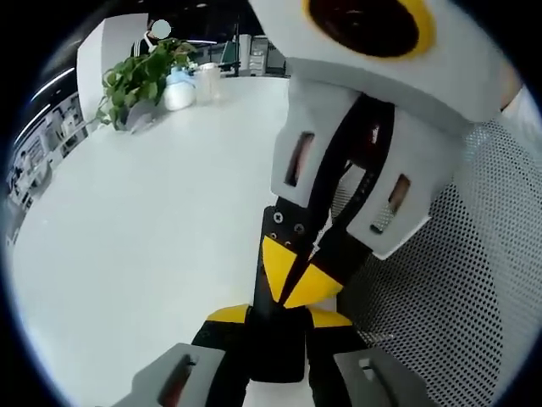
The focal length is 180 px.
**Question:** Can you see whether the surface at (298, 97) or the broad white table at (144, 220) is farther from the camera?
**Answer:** The broad white table at (144, 220).

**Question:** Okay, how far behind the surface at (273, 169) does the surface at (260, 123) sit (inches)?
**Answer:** 9.7 inches.

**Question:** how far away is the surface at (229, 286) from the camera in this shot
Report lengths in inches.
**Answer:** 5.1 inches.

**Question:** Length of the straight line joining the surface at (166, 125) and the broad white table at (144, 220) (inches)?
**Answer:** 13.4 inches.

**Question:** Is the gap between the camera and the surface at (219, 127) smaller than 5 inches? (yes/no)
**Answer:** No.

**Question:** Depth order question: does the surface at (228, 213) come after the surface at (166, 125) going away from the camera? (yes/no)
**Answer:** No.

